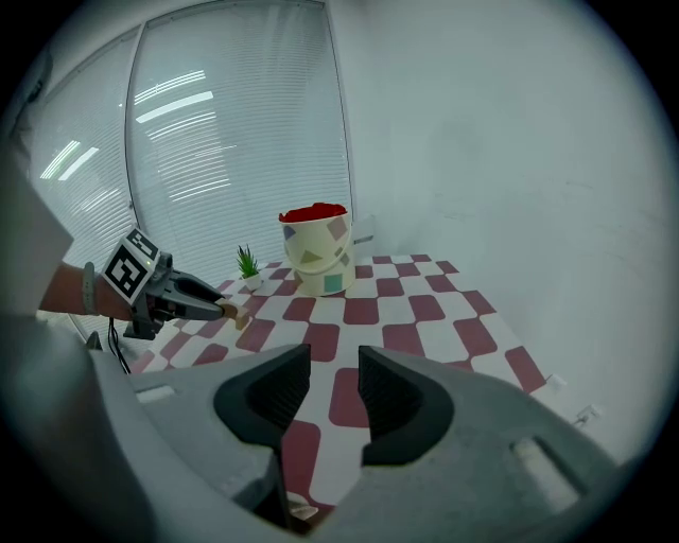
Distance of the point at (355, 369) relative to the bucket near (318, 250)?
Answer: 242mm
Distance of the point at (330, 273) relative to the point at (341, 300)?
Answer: 71mm
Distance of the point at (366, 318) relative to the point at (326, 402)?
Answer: 174mm
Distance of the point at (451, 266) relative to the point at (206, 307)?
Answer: 623mm
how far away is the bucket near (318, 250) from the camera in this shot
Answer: 348mm
